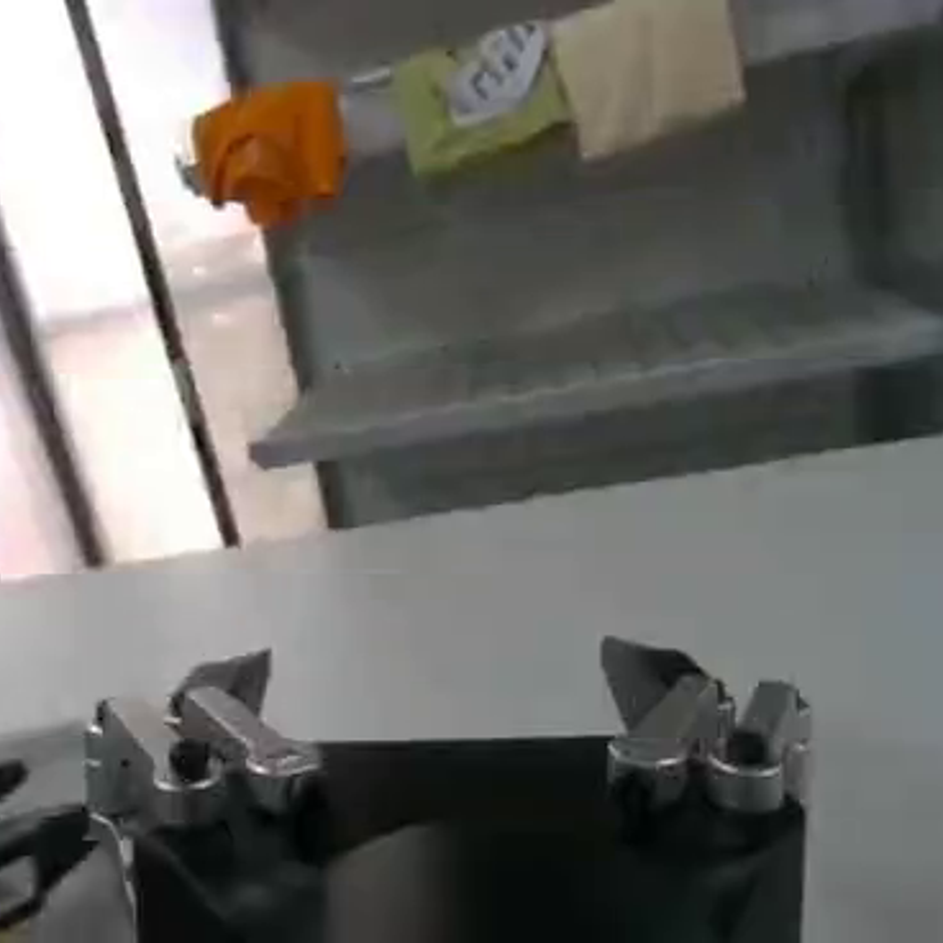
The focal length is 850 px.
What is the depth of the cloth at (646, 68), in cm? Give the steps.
True span ~ 19.1 cm
Edge pixels: (563, 91), (737, 44)
Apparent span = sqrt((737 - 563)**2 + (91 - 44)**2) = 180 px
Depth = focal length * true span / apparent span = 850 * 19.1 / 180 = 90.2 cm
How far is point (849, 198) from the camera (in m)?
1.27
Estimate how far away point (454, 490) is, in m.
1.50
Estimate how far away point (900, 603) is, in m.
0.36
